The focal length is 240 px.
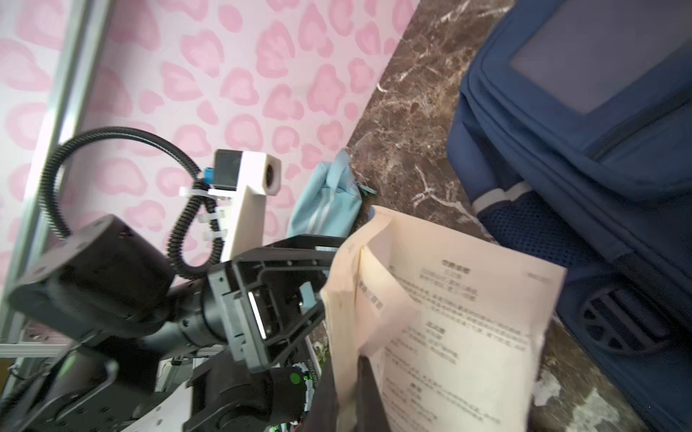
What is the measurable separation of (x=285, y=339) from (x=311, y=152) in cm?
45.4

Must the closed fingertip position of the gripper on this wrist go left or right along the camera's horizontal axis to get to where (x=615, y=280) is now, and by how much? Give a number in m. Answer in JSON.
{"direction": "right", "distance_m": 0.156}

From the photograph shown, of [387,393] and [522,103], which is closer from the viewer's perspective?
[387,393]

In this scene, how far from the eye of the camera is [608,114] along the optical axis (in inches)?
5.77

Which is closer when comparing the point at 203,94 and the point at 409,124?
the point at 409,124

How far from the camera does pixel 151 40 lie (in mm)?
370

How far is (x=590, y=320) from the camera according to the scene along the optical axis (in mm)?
136

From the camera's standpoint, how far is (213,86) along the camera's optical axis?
16.79 inches

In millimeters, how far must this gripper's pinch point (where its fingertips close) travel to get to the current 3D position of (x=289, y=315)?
75

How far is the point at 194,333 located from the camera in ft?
0.623

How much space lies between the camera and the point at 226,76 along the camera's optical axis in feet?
1.406

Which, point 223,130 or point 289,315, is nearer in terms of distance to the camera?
point 289,315

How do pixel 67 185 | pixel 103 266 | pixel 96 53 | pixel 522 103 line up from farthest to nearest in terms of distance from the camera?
pixel 67 185 → pixel 96 53 → pixel 522 103 → pixel 103 266

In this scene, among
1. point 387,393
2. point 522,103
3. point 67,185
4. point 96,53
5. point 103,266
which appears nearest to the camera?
point 387,393

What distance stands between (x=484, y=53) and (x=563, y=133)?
10.3 centimetres

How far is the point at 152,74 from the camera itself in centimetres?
38.7

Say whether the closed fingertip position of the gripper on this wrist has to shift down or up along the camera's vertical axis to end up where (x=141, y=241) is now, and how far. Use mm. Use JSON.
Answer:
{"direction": "up", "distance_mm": 33}

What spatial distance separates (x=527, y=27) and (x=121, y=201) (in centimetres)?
61.7

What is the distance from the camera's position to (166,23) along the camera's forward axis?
1.210 ft

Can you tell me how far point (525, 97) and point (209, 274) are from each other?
0.255 m

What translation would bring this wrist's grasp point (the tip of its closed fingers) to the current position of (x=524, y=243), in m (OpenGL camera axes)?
(0.129, 0.032, -0.077)

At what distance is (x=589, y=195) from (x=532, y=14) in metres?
0.144

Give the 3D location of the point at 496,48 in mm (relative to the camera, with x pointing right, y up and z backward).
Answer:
(130, 134, -206)

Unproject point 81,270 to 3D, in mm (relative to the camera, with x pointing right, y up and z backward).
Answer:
(-162, -31, -149)

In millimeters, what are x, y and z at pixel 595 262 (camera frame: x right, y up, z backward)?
(153, -26, -146)

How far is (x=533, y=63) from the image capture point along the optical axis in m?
0.186

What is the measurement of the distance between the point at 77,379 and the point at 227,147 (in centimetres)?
38.4
